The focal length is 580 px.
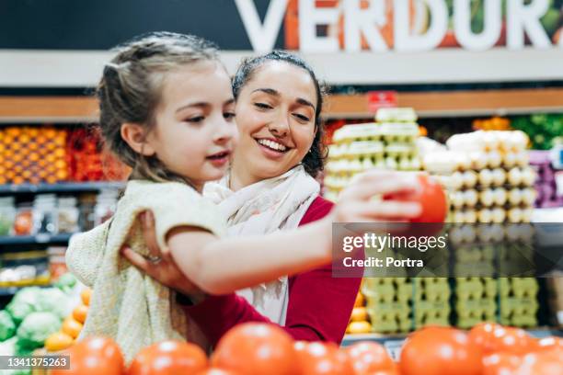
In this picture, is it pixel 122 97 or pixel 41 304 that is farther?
pixel 41 304

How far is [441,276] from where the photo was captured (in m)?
3.66

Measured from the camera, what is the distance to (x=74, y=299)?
326 cm

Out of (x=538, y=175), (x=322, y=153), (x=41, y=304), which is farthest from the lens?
(x=538, y=175)

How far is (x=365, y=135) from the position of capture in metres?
4.16

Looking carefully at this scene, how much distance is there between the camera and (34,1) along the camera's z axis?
526 centimetres

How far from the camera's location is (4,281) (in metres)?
5.66

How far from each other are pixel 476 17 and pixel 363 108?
138cm

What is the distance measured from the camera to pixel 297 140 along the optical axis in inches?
64.3

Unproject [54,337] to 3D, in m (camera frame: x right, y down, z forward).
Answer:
(-1.04, 0.69, 2.64)

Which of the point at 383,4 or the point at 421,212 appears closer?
the point at 421,212

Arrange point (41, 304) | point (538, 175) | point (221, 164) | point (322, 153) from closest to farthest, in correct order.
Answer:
point (221, 164) < point (322, 153) < point (41, 304) < point (538, 175)

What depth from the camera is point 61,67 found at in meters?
5.49

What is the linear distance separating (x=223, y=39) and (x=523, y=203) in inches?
119

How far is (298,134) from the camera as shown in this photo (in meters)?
1.62

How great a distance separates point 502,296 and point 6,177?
180 inches

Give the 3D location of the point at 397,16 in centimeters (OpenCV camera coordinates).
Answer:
(108, -160, 538)

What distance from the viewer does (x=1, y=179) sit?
220 inches

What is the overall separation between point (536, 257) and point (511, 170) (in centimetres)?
123

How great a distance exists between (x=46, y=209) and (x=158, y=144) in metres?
5.09

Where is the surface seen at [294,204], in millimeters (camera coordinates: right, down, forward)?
(37, 47, 1610)

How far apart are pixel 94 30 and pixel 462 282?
3.86 meters

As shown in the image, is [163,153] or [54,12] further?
[54,12]
